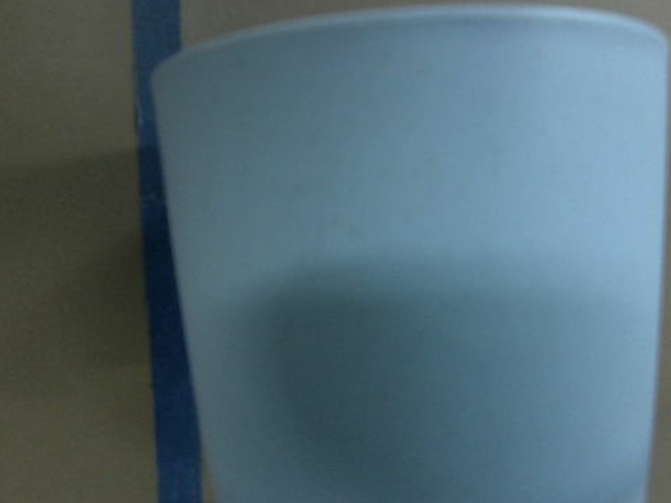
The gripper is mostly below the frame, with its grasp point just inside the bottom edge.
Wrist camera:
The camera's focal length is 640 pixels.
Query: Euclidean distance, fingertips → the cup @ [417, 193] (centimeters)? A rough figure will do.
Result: My estimate: 11cm.
